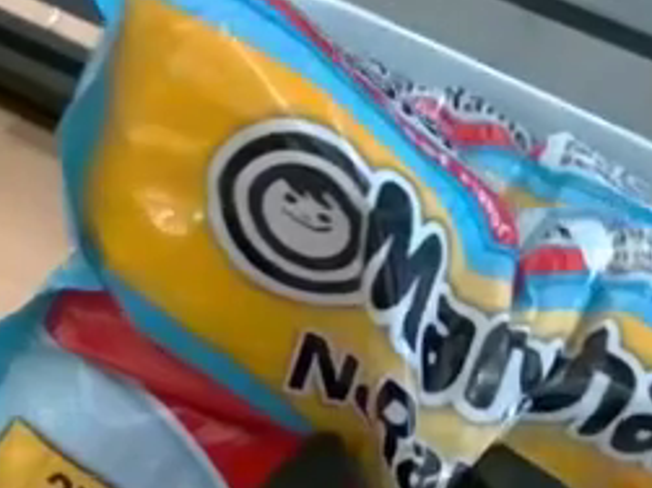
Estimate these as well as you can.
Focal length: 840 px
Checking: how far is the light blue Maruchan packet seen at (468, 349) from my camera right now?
approximately 9.1 cm
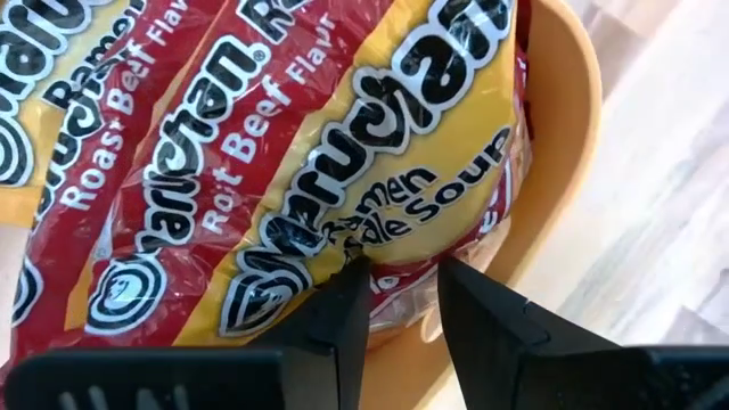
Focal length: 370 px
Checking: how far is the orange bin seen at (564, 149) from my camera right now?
approximately 10.1 cm
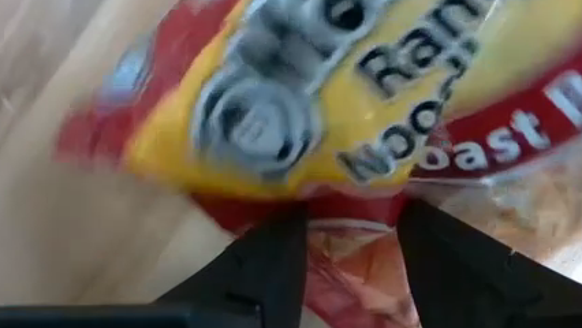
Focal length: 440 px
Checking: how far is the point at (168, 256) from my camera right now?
approximately 11.8 cm
